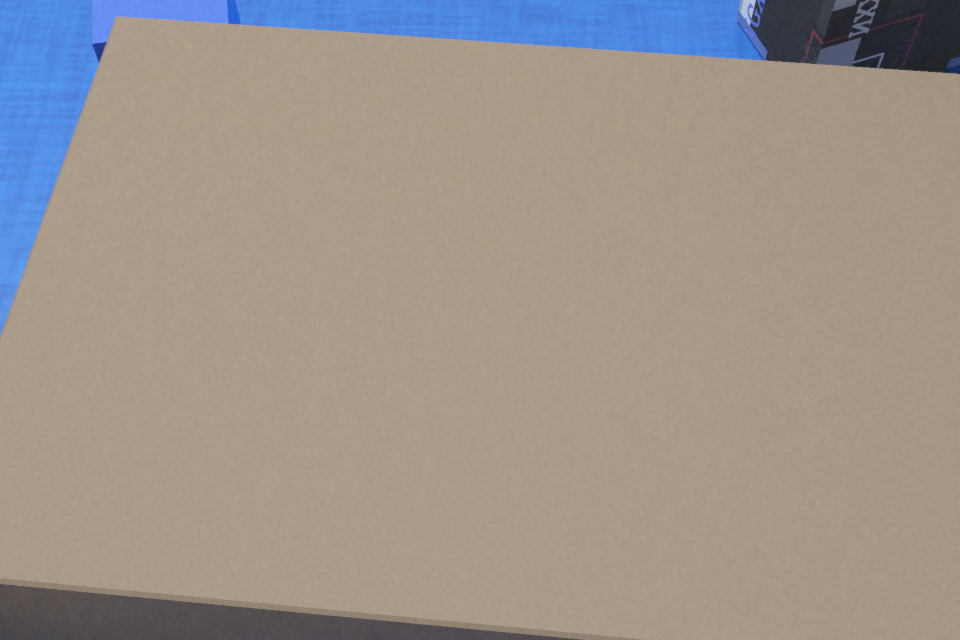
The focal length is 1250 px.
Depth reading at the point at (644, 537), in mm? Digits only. 231
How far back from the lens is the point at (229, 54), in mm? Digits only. 298
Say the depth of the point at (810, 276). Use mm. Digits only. 263
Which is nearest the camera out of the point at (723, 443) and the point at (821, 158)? point at (723, 443)
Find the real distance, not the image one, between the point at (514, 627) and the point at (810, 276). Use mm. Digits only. 98
